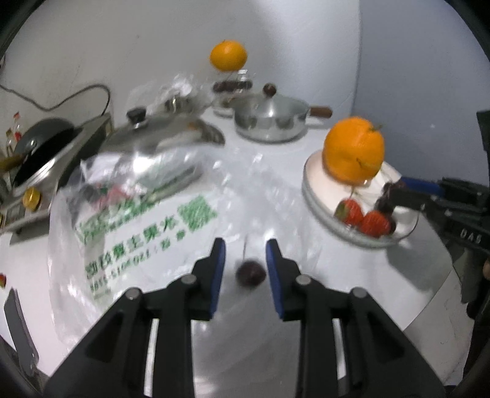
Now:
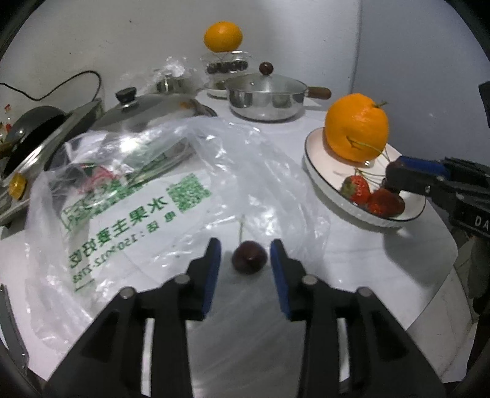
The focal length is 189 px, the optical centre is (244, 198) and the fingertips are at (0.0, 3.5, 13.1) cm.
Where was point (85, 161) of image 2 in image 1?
[100, 181]
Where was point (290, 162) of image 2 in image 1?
[289, 188]
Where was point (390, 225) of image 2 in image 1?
[382, 243]
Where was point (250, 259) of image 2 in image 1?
[251, 273]
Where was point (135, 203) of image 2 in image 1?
[148, 221]
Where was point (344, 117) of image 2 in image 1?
[342, 141]
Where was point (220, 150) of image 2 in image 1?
[226, 174]
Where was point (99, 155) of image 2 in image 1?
[114, 175]
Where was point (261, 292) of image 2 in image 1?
[261, 303]
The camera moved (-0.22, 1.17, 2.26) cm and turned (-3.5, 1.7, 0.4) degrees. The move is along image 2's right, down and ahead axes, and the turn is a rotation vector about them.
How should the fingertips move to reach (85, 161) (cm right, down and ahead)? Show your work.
Same point in image 1: (100, 181)
Lens distortion: too large to triangulate
Depth: about 16.6 cm
Right of the camera: about -19.5 cm
Down from the camera: about -4.5 cm
From the fingertips = (right, down, depth) - fingertips = (-19.5, -4.5, 16.6) - (0.0, 3.5, 13.1) = (-19.5, -8.0, 3.5) cm
Would the fingertips close on that exact spot? no
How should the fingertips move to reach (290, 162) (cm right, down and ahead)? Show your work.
Same point in image 1: (289, 188)
Lens distortion: too large to triangulate
Depth: about 17.3 cm
Right of the camera: about 4.4 cm
Down from the camera: about -3.4 cm
From the fingertips = (right, down, depth) - fingertips = (4.4, -3.4, 17.3) - (0.0, 3.5, 13.1) = (4.4, -6.9, 4.2) cm
Would the fingertips close on that exact spot? no
